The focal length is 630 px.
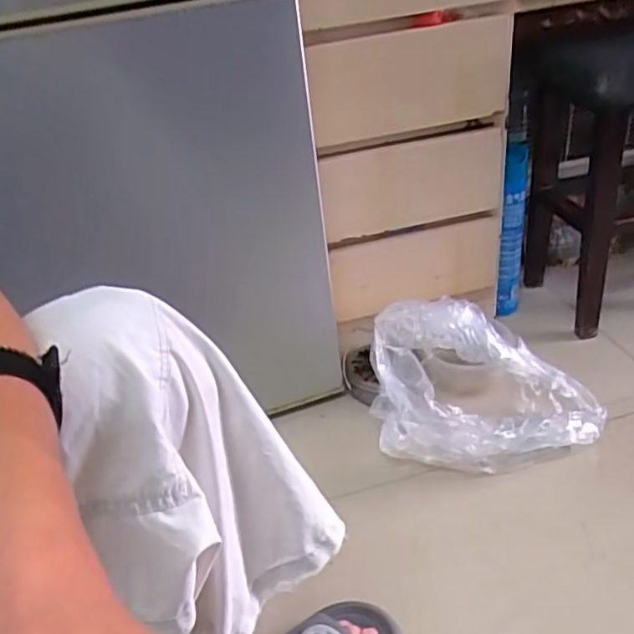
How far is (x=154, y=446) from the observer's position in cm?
34.7

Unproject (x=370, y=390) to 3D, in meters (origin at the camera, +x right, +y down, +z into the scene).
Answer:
(0.091, 0.125, 1.078)

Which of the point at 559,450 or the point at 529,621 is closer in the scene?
the point at 529,621

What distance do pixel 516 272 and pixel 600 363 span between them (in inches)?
8.96

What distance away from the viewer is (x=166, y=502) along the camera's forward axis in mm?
353

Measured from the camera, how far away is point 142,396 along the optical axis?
35.0 centimetres

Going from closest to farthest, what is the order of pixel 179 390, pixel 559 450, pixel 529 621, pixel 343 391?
pixel 179 390, pixel 529 621, pixel 559 450, pixel 343 391

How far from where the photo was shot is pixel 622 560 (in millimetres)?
802

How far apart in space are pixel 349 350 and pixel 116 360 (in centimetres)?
85.4

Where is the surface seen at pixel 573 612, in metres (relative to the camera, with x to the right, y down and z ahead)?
(0.305, 0.351, 0.751)

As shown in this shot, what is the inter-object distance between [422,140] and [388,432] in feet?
1.492

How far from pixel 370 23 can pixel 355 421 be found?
592 mm

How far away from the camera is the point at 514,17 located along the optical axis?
0.878m

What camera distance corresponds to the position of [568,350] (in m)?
1.148

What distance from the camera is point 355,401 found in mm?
1100

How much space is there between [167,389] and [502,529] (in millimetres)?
638

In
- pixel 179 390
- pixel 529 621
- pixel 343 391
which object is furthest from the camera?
pixel 343 391

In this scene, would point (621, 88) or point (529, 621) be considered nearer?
point (529, 621)

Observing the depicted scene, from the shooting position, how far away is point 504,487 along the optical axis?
91.6cm

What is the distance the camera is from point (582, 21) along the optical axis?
1025 millimetres

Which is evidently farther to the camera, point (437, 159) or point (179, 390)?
point (437, 159)

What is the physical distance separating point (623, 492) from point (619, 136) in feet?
1.731

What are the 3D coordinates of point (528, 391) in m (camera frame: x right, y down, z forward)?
(0.348, 0.123, 1.041)
